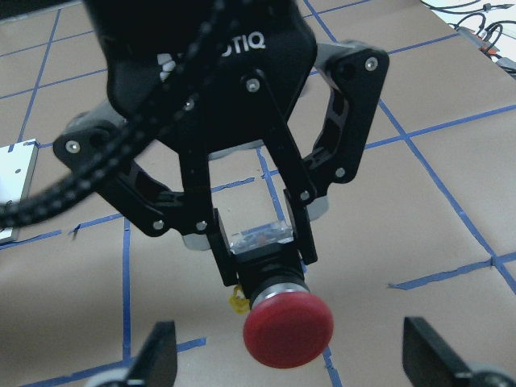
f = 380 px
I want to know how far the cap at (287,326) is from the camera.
It's roughly 15.8 cm from the lens.
